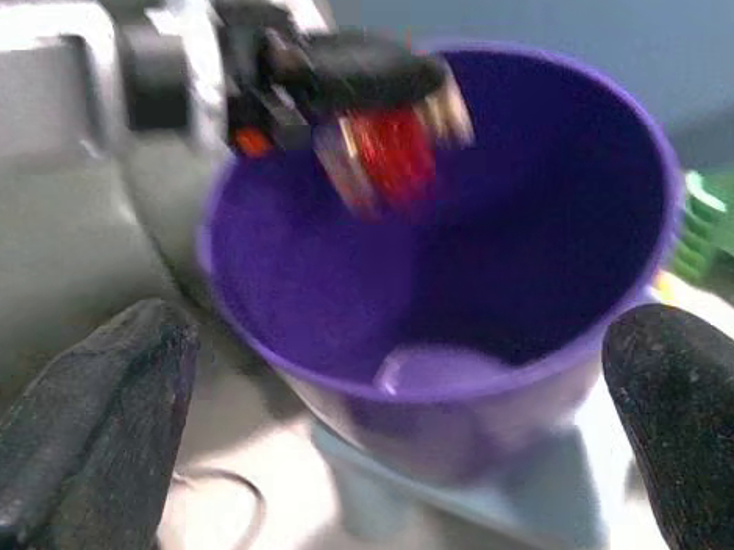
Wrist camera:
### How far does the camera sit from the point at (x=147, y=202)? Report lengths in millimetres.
681

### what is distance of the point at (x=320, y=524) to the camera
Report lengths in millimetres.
877

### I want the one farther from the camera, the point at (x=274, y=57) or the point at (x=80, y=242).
point at (x=80, y=242)

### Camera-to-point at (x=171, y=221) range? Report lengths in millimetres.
680

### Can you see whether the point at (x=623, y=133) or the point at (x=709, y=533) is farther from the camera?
point at (x=623, y=133)

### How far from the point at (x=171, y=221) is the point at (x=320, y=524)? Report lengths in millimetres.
474

